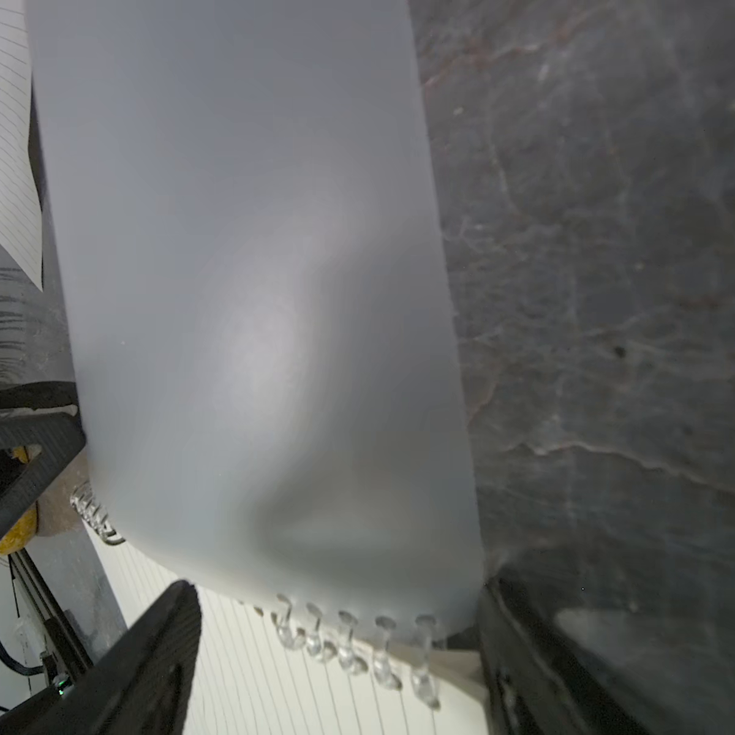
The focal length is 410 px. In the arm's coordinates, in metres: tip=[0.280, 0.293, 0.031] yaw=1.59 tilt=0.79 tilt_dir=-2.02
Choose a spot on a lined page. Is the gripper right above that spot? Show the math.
Lined page: pixel (10, 212)
Where the gripper would land: (399, 554)
Gap right in the image ≈ -0.373 m
Gap up in the image ≈ 0.129 m
Image right, in the arm's axes = (cos(yaw), sin(yaw)) = (cos(1.59), sin(1.59)) = (-0.019, 1.000)
Image up, in the arm's axes = (-sin(yaw), cos(yaw)) = (-1.000, -0.019)
Move = gap right × image right + gap up × image up = -0.373 × (-0.019, 1.000) + 0.129 × (-1.000, -0.019) = (-0.122, -0.375) m
Goal = tip + move = (0.280, 0.293) + (-0.122, -0.375) = (0.158, -0.082) m
Distance to move = √((-0.122)² + (-0.375)²) = 0.394 m
Lined up (within 0.02 m)? 0.394 ≥ 0.02, so no
